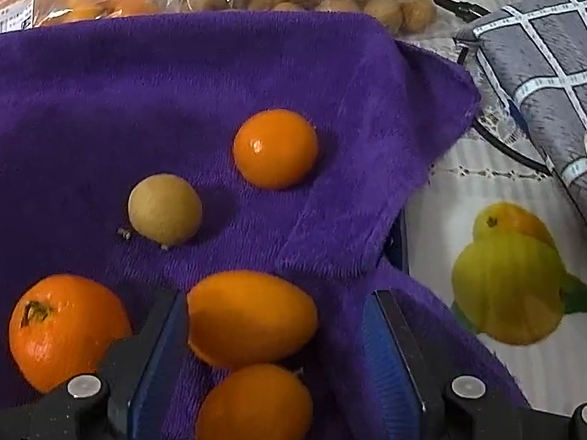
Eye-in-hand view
If only the left half of the picture were kept, would the big orange seen at (x=66, y=321) be cropped out?
=> No.
Should a rope on the checked grey cloth seen at (x=548, y=54) be pulled leftwards to centre it in the frame?
=> Yes.
From the camera's view, which of right or left makes the statement 'the tan-brown round fruit seen at (x=163, y=206) lies to the ___ of the big orange seen at (x=66, y=321)' true?
=> Right.
